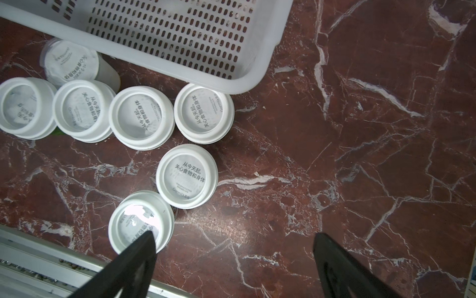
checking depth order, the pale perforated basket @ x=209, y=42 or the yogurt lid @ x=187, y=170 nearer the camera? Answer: the yogurt lid
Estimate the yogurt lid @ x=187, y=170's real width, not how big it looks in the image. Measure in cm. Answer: 6.9 centimetres
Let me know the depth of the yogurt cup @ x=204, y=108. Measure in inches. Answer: 8.1 inches
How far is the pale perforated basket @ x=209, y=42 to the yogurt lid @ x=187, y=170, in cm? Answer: 19.7 centimetres
